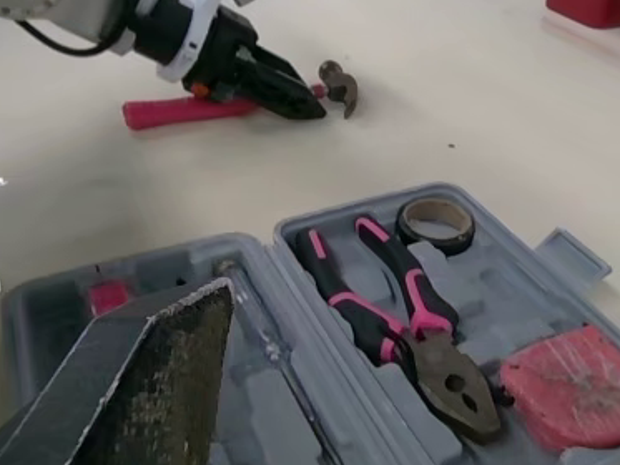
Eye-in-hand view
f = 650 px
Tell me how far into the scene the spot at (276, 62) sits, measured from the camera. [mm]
491mm
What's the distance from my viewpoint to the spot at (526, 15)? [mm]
727mm
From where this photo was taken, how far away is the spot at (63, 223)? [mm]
398mm
